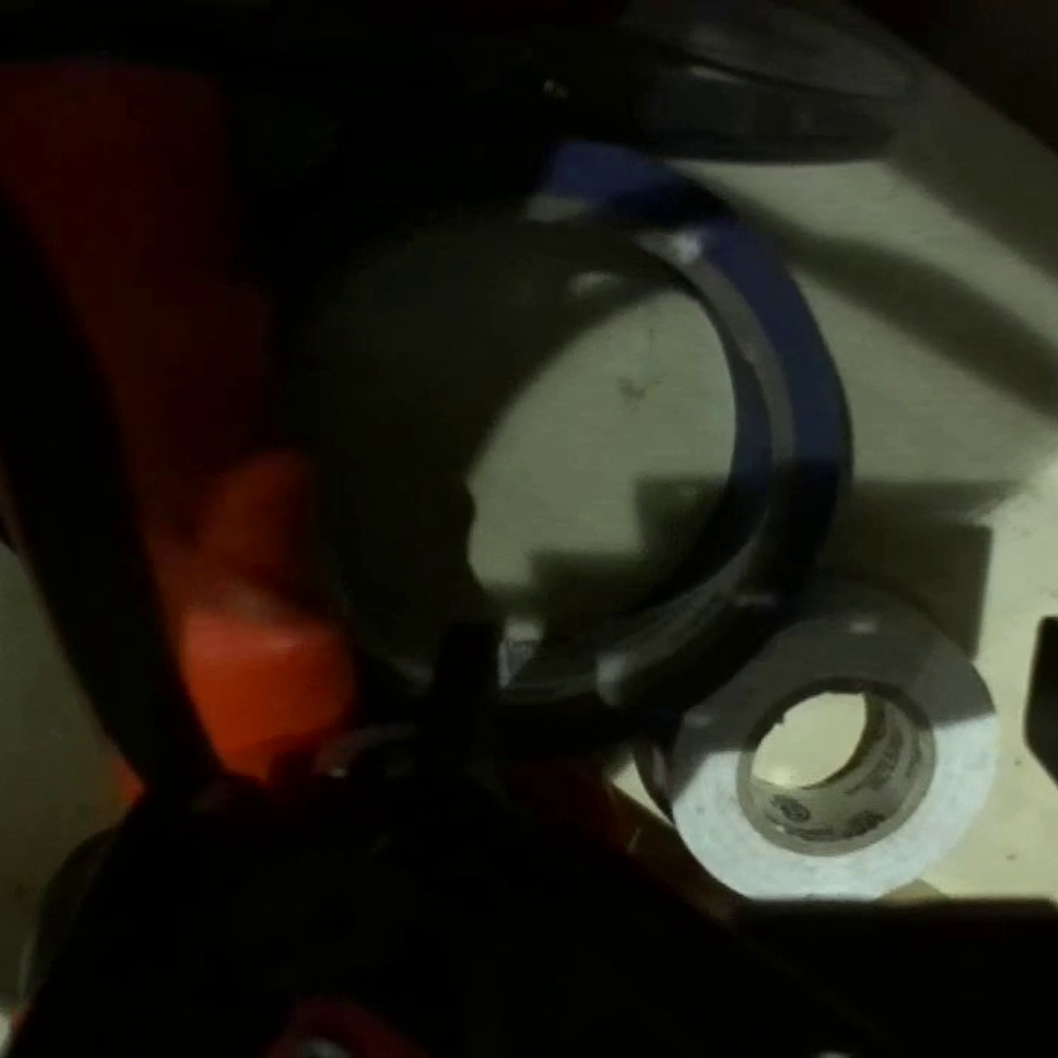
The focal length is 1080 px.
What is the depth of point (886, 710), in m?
0.199
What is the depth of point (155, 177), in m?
0.114
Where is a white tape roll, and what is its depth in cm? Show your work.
Location: (839, 839)
Opposite edges: (718, 878), (957, 647)
Span in pixels = sqrt((957 - 718)^2 + (878 - 647)^2) = 332 px
Actual span: about 5.8 cm
Distance from the camera = focal length * actual span / span in pixels = 1080 * 5.8 / 332 = 18.9 cm
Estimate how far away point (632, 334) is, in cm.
17.7
